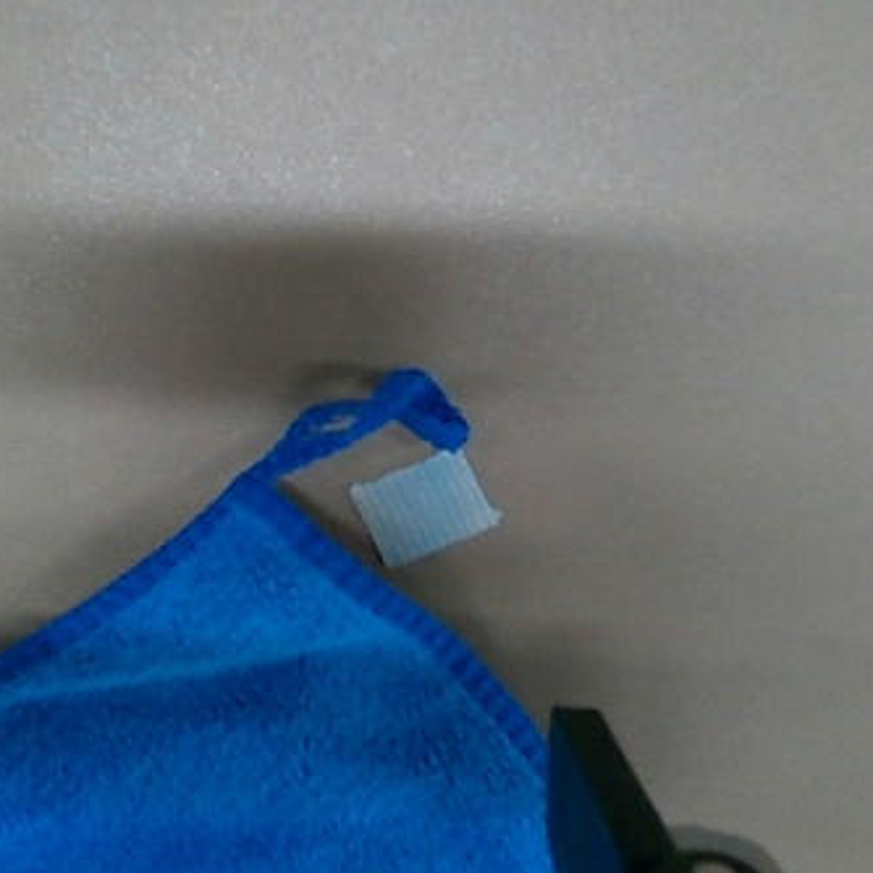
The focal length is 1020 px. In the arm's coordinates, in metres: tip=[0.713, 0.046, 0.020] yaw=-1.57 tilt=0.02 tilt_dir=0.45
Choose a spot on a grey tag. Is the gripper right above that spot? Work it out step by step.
Grey tag: pixel (426, 509)
Going straight down, the gripper lands at: (267, 676)
Offset right in the image ≈ 0.030 m
Offset up in the image ≈ 0.030 m
Image right, in the arm's axes = (cos(yaw), sin(yaw)) = (cos(-1.57), sin(-1.57)) = (0.001, -1.000)
Image up, in the arm's axes = (-sin(yaw), cos(yaw)) = (1.000, 0.001)
Move = offset right * image right + offset up * image up = 0.030 * (0.001, -1.000) + 0.030 * (1.000, 0.001) = (0.030, -0.030) m
New position = tip + move = (0.713, 0.046) + (0.030, -0.030) = (0.743, 0.016) m
Length of the move = sqrt(0.030^2 + (-0.030)^2) = 0.042 m
Lined up (within 0.02 m)? 0.042 >= 0.02, so no
